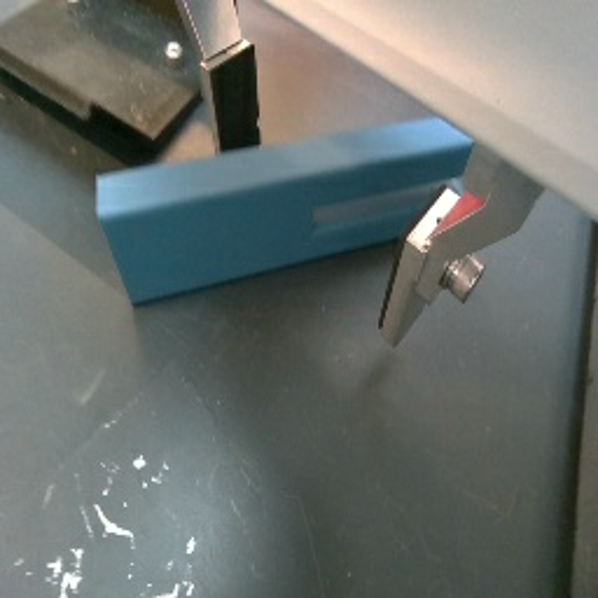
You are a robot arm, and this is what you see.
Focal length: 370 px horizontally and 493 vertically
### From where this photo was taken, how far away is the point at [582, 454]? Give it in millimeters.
roughly 128 mm

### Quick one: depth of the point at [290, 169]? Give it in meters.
roughly 0.130 m

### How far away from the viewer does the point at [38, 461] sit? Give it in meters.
roughly 0.121 m

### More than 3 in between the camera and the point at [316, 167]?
yes

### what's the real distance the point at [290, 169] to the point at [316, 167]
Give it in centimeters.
roughly 0.9 cm

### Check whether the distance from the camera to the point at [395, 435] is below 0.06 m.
no

